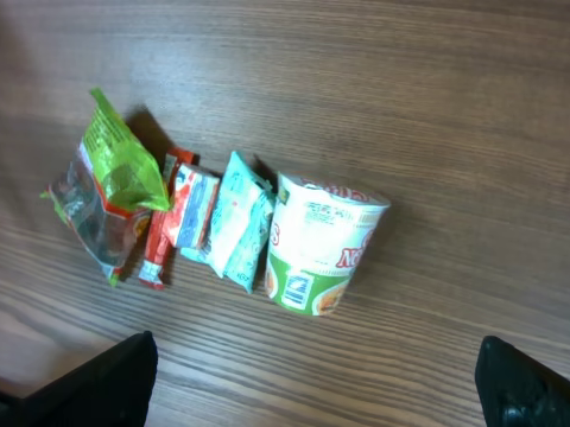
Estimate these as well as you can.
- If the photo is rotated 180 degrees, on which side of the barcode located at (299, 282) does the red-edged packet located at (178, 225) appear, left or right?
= right
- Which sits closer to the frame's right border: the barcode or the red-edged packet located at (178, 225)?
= the barcode
